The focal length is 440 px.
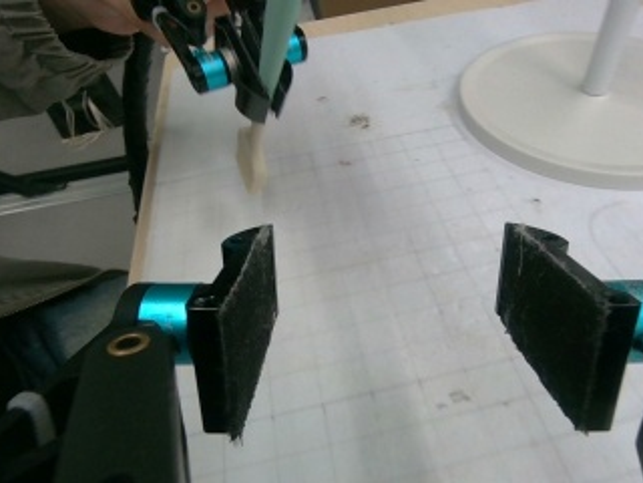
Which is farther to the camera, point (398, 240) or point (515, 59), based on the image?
point (515, 59)

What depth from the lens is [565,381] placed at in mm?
77

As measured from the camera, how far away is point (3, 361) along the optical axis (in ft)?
1.047

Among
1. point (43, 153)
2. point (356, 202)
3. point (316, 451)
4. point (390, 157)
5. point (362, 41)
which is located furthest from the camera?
point (43, 153)

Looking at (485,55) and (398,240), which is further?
(485,55)

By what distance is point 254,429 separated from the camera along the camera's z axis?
0.206 metres

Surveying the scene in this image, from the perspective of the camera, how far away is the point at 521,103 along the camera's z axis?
33.3cm

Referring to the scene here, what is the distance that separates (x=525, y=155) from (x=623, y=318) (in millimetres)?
256

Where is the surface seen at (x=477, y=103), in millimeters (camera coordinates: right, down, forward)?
(124, -110, 341)

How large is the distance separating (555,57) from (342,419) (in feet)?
1.173

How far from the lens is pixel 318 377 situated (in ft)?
0.716

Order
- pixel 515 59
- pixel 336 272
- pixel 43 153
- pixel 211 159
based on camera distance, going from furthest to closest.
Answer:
1. pixel 43 153
2. pixel 515 59
3. pixel 211 159
4. pixel 336 272

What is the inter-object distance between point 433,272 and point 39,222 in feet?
4.625

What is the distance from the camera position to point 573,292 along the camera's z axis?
74 mm

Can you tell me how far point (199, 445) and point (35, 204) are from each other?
1.466 m

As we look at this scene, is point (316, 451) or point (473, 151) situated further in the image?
point (473, 151)

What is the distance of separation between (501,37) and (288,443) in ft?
1.402

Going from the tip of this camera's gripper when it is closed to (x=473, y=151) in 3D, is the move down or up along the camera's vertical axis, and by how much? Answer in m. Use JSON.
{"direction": "up", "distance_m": 0.073}

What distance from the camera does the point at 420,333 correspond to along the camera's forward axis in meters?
0.226

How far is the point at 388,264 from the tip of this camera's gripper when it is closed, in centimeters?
15.0

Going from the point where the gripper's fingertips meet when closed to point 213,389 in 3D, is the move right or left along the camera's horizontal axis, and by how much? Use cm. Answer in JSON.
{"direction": "left", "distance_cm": 3.2}

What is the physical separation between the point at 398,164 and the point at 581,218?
0.126 meters

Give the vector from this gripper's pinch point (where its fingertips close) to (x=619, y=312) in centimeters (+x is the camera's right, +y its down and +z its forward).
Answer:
(3.3, 0.5, -4.5)

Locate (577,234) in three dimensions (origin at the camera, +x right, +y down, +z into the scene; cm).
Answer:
(15.5, -0.4, 25.5)

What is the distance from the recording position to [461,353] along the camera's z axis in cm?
21.6

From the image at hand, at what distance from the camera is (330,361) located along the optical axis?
8.79 inches

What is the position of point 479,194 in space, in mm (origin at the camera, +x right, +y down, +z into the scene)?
(106, -32, 288)
